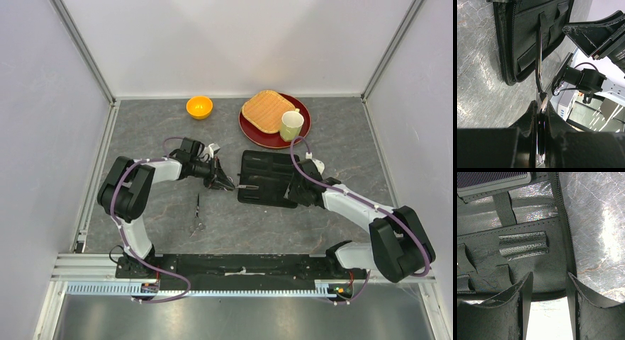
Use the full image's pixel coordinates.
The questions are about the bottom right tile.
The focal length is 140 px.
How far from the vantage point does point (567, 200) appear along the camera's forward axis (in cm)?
12.7

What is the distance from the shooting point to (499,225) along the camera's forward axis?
0.149m

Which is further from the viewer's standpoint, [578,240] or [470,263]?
[470,263]

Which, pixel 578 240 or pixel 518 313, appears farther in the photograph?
pixel 578 240

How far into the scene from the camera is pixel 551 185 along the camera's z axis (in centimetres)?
12.0

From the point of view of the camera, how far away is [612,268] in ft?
0.452

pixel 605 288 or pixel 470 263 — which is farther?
pixel 470 263

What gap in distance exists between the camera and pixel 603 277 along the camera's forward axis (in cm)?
14.4

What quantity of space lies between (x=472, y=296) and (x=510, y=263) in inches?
3.31

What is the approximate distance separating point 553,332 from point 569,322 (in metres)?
0.035

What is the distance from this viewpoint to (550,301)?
6.99 inches

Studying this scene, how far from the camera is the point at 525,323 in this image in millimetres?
108

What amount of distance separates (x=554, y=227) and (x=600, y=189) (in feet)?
0.174

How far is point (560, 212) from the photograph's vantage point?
12.7 cm

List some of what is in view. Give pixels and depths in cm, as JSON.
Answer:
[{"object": "comb", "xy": [488, 180], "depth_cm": 12.8}]

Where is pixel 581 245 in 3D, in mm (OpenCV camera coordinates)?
(42, -11, 139)

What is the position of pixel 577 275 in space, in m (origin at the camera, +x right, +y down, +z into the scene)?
(0.042, 0.022, 0.153)

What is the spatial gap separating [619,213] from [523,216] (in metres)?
0.092
